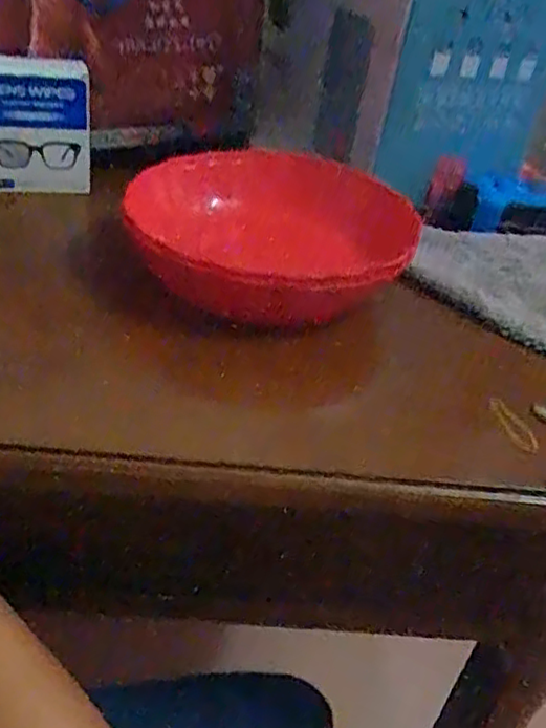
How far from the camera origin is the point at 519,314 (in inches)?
22.21

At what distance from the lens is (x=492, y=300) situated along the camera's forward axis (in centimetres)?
56.8

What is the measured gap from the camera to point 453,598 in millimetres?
477

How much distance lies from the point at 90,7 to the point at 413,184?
0.34 m

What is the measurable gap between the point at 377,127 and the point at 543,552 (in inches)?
16.61

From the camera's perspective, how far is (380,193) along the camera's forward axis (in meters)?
0.57

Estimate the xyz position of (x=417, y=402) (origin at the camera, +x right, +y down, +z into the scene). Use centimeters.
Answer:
(12.5, 3.4, 61.5)

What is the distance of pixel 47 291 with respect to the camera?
654 mm

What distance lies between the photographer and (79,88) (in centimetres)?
59.4

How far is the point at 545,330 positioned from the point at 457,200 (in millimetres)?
191

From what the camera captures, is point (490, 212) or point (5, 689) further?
point (490, 212)

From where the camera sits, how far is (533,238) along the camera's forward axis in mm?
600

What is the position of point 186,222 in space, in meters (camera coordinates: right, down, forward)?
(-0.072, -0.115, 0.581)

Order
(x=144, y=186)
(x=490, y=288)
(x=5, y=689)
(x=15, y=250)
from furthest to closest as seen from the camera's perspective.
(x=15, y=250), (x=490, y=288), (x=144, y=186), (x=5, y=689)

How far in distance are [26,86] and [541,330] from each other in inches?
17.97

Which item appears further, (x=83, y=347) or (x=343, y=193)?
(x=83, y=347)

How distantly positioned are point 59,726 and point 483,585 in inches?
11.04

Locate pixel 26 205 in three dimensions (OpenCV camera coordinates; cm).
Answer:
(-22.2, -14.2, 62.8)

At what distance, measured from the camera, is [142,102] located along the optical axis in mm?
686

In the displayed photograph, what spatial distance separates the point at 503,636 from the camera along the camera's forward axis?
49.1 cm

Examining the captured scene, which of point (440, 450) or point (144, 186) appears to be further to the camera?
point (440, 450)

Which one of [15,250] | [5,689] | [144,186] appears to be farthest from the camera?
[15,250]

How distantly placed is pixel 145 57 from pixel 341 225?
24.8cm
